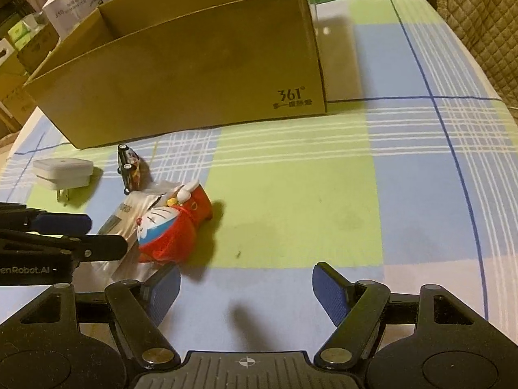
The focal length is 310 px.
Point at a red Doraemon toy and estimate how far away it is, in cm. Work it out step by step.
Position in the image: (167, 230)
Edges: (159, 207), (191, 252)
Size in the image = √((191 − 159)² + (252 − 207)²) = 55 px
Physical size ≈ 3.9 cm
Depth = focal length × physical size / size in the image = 310 × 3.9 / 55 = 22.0 cm
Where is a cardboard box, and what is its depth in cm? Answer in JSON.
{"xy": [214, 43], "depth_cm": 22.5}
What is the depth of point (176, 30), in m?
0.22
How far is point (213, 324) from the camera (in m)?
0.20
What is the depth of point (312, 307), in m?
0.18
